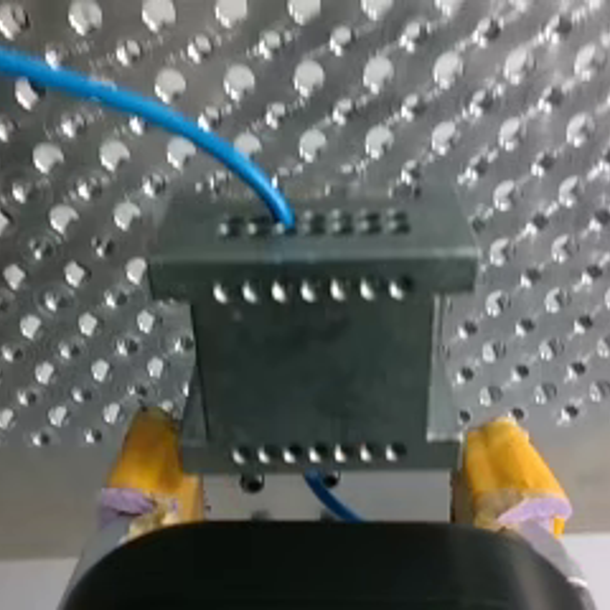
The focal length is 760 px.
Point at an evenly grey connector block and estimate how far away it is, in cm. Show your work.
Location: (321, 392)
Edge pixels: (312, 203), (314, 467)
Apparent size = sqrt((314 - 312)^2 + (467 - 203)^2) = 264 px
Real size ≈ 3.9 cm
Distance = focal length * real size / apparent size = 760 * 3.9 / 264 = 11.2 cm
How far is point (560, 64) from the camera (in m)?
0.219
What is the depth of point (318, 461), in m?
0.113
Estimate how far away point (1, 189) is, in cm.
23.8
